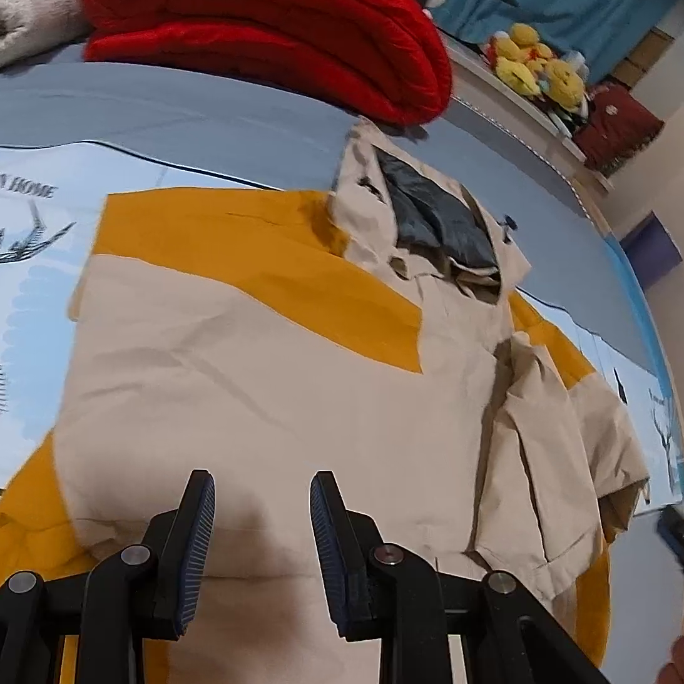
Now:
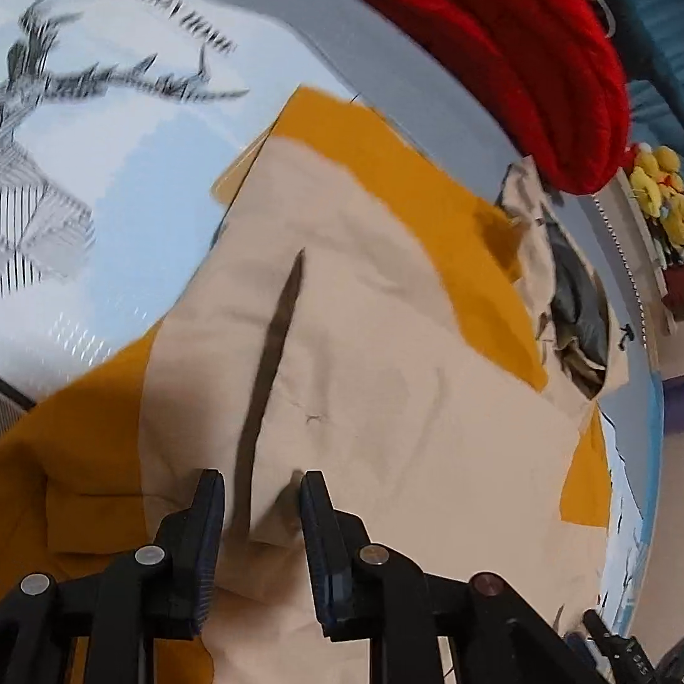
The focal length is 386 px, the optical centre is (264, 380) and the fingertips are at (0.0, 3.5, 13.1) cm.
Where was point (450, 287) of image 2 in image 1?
[261, 294]
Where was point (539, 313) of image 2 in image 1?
[386, 260]
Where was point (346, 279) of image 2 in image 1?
[164, 337]
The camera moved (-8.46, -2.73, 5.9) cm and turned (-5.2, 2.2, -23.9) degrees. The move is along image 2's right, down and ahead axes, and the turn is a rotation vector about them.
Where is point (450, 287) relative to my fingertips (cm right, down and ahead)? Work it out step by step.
Same point in image 1: (261, 294)
Lens distortion: too large to triangulate
Estimated depth ≈ 19.3 cm
Right of the camera ≈ 10.4 cm
Down from the camera ≈ -5.2 cm
Offset = (right, down, depth) - fingertips = (10.4, -5.2, 19.3) - (0.0, 3.5, 13.1) = (10.4, -8.7, 6.2) cm
Between the fingers? no
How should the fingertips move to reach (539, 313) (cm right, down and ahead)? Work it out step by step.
Same point in image 1: (386, 260)
Lens distortion: too large to triangulate
Estimated depth ≈ 24.2 cm
Right of the camera ≈ 21.4 cm
Down from the camera ≈ -5.3 cm
Offset = (right, down, depth) - fingertips = (21.4, -5.3, 24.2) - (0.0, 3.5, 13.1) = (21.4, -8.8, 11.1) cm
Between the fingers? no
